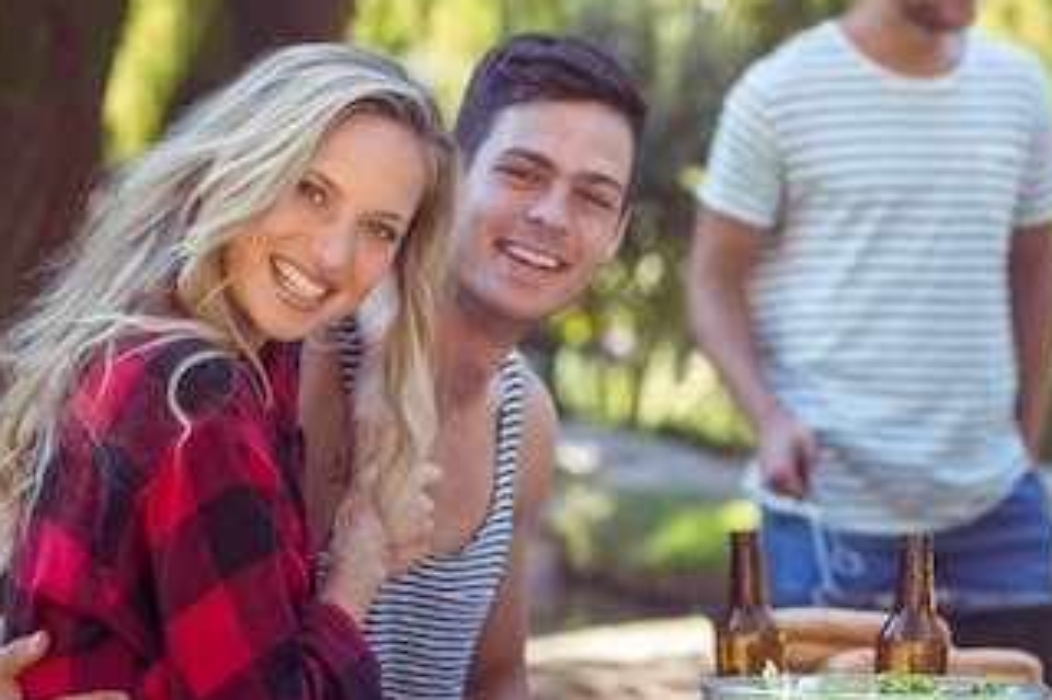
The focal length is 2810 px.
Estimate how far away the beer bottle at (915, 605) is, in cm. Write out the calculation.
Edges: (917, 534), (911, 676)
True size ≈ 17.4 cm
Size in pixels = √((917 − 911)² + (676 − 534)²) = 142 px
Distance from the camera = focal length × true size / size in pixels = 2810 × 17.4 / 142 = 344.3 cm
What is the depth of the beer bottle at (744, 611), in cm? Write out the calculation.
Edges: (749, 528), (749, 676)
True size ≈ 19.1 cm
Size in pixels = 676 − 528 = 148 px
Distance from the camera = focal length × true size / size in pixels = 2810 × 19.1 / 148 = 362.6 cm
